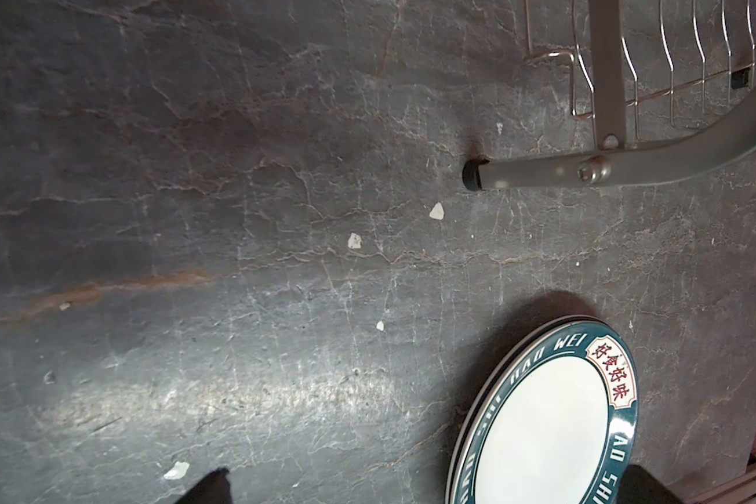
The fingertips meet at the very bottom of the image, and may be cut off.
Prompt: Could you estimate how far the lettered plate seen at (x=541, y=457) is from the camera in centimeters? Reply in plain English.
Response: Around 28.3 cm.

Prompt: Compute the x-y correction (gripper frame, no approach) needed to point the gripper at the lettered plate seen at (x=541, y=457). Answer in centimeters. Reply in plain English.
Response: You'd move 8.4 cm right and 15.5 cm down.

